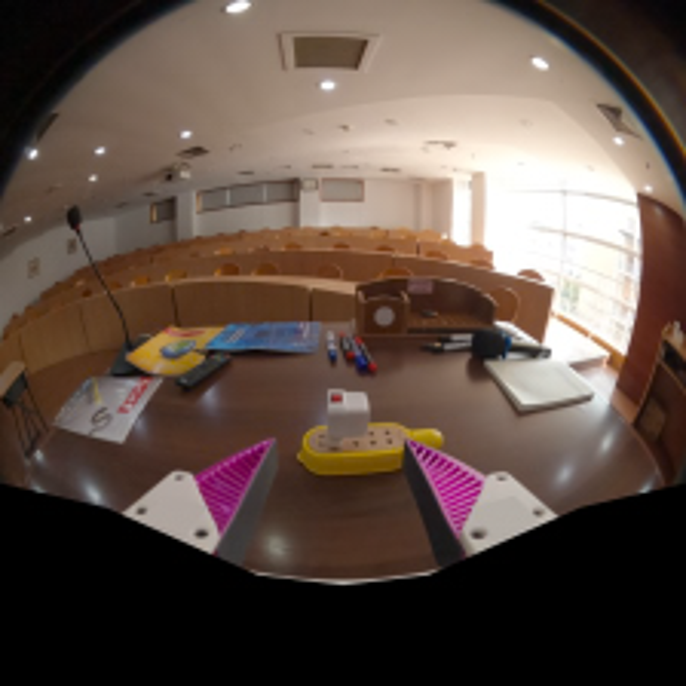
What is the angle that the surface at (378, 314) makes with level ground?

86 degrees.

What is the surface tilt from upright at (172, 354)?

84 degrees.

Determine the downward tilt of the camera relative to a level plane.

24 degrees.

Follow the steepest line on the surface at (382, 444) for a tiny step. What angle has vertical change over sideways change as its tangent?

2 degrees.

